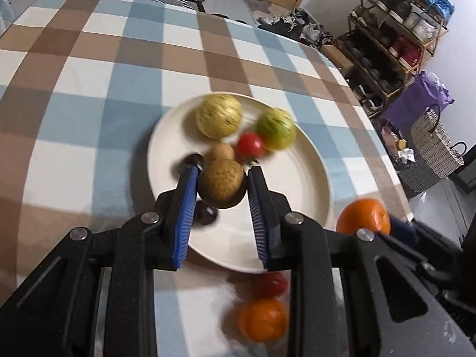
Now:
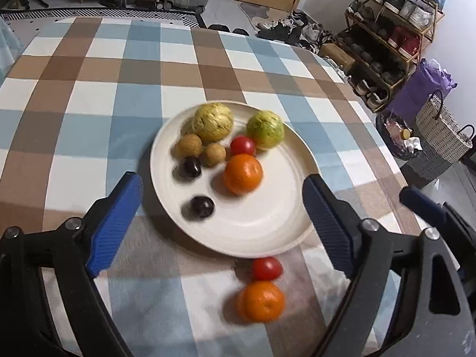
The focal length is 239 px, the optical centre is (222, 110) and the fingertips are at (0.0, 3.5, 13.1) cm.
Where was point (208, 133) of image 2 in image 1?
[214, 128]
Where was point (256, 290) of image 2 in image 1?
[260, 308]
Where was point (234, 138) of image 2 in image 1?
[241, 135]
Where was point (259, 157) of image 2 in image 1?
[267, 158]
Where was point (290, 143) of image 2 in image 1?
[299, 145]
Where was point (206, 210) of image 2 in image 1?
[208, 217]
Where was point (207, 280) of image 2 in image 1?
[205, 295]
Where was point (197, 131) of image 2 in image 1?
[202, 124]
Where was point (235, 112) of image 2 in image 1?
[243, 106]
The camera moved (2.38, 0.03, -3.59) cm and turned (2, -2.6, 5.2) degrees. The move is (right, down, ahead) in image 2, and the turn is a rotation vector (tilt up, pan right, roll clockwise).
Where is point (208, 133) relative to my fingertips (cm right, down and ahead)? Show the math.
In image 1: (214, 128)
Lens distortion: small
Corrected for the turn = (214, 128) rotated by (-2, 2.6, -5.2) degrees = (227, 137)
Shift in x = 227 − 208 = 19 px
Pixels from centre = 227 − 222 = 5 px
Depth = (focal length × move right − pixels from centre × move ahead) / shift = (239 × 2.38 − 5 × (-3.59)) / 19 = (568.82 − (-17.95)) / 19 = 586.77 / 19 = 30.9 cm
Right of the camera = (x − centre x) × depth / focal length = (208 − 222) × 30.9 / 239 = -1.8 cm
Down from the camera = (y − centre y) × depth / focal length = (133 − 110) × 30.9 / 239 = 3.0 cm
Offset = (right, down, depth) − fingertips = (-1.8, 3.0, 30.9) − (0.0, 3.5, 13.1) = (-1.8, -0.5, 17.8) cm
Would the fingertips close on that exact spot? no
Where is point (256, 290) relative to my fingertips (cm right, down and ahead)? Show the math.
In image 1: (260, 308)
Lens distortion: too large to triangulate
Depth ≈ 17.8 cm
Right of the camera ≈ 3.2 cm
Down from the camera ≈ 17.2 cm
Offset = (right, down, depth) − fingertips = (3.2, 17.2, 17.8) − (0.0, 3.5, 13.1) = (3.2, 13.7, 4.7) cm
Would the fingertips close on that exact spot? no
